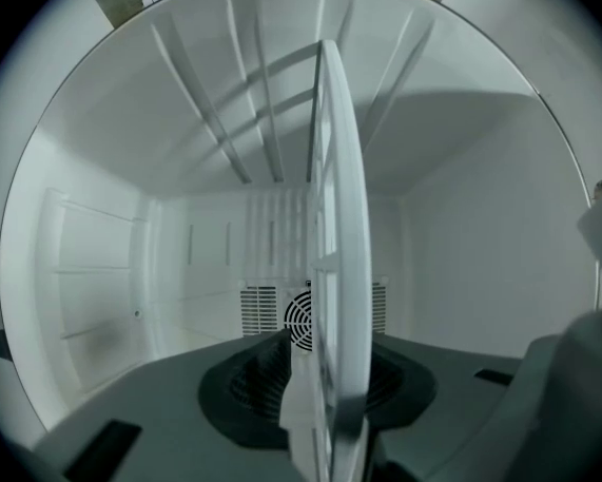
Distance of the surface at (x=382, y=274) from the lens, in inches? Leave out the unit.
7.8
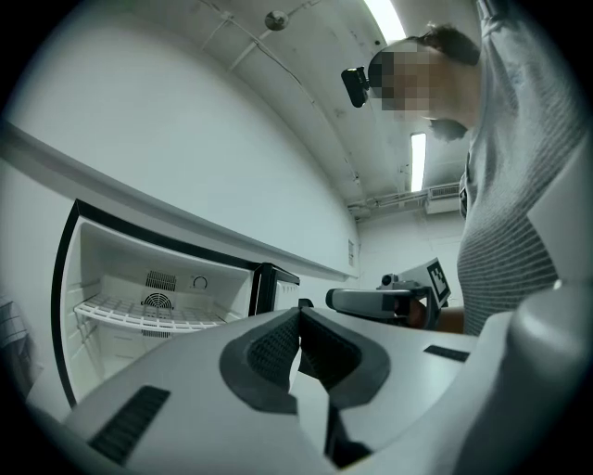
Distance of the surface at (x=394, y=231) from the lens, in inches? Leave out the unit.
123.5
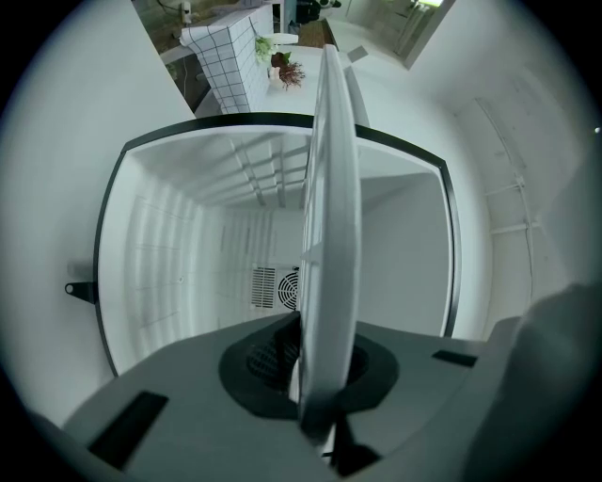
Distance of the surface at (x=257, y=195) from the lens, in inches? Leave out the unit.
9.1
